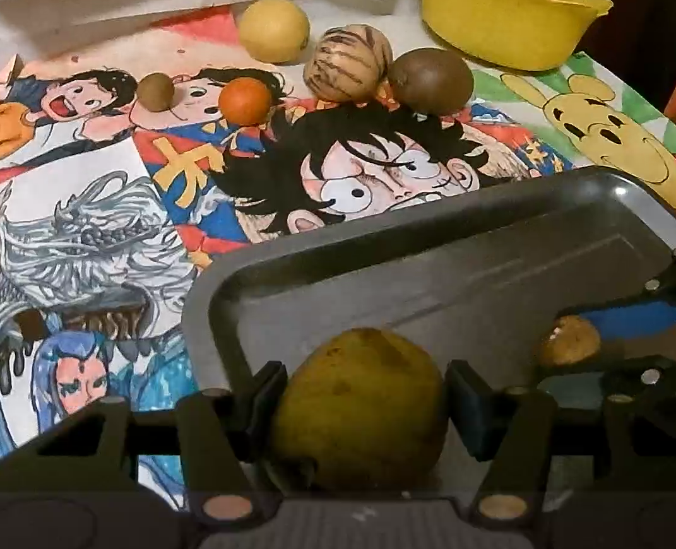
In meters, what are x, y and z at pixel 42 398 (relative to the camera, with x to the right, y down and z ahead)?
(-0.112, 0.048, 0.148)

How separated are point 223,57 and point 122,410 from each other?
0.339 metres

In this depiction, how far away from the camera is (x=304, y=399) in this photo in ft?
0.394

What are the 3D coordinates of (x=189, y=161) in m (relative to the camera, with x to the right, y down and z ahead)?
(-0.087, -0.064, 0.256)

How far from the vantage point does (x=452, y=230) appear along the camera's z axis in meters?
0.237

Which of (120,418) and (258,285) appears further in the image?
(258,285)

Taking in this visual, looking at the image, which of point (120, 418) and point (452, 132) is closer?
point (120, 418)

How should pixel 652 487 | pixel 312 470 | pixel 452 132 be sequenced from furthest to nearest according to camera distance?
pixel 452 132, pixel 312 470, pixel 652 487

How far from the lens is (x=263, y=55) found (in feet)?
1.127

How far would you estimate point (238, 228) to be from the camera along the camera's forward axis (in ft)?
0.754

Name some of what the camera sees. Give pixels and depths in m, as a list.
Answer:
- pear (361, 406): 0.115 m
- little brown fruit (154, 92): 0.280 m
- yellow bowl (506, 16): 0.353 m
- kiwi (430, 81): 0.304 m
- tray floor (423, 262): 0.226 m

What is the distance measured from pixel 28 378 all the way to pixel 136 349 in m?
0.048

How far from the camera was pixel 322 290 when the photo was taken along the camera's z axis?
0.685ft

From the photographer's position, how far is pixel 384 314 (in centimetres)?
20.4

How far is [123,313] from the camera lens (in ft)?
0.600

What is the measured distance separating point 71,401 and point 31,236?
10.1cm

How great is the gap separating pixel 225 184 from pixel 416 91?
0.503 feet

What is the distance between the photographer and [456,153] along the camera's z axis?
0.305 metres
